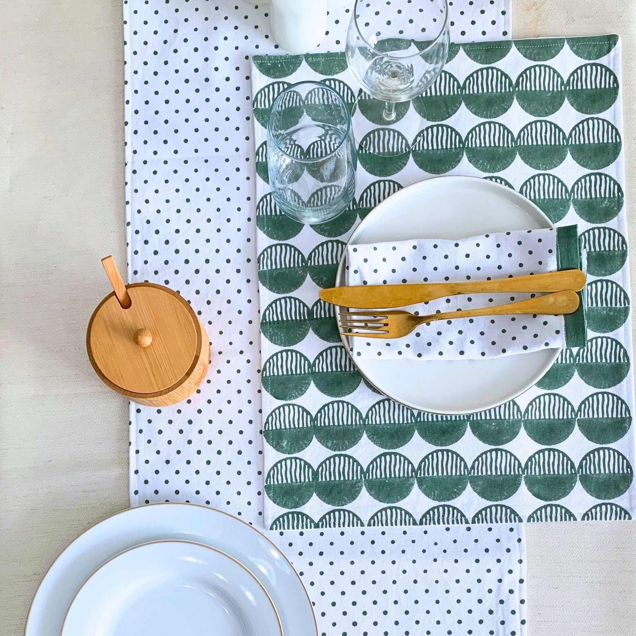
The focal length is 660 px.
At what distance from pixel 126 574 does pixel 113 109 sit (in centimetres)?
46

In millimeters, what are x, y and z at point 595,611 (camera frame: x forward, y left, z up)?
(642, -269, -284)

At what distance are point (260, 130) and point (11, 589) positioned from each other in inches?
20.4

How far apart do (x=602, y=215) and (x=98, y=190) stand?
19.9 inches

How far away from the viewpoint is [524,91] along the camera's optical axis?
0.65m

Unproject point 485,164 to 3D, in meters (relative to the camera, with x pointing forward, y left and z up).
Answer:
(0.65, -0.17, 0.15)

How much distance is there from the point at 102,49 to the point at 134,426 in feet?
1.26

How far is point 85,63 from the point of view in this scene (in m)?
0.67

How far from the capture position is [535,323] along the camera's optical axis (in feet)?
1.98

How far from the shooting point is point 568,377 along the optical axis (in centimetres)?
64

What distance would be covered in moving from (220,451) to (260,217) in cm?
23

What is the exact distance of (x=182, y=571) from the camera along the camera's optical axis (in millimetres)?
636

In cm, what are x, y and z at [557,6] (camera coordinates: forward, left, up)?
(66, -24, 32)

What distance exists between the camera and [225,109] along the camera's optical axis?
2.17 ft

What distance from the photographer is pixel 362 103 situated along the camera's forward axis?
655mm

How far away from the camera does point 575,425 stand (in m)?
0.64

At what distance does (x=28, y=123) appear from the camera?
0.67m

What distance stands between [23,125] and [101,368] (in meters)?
0.28
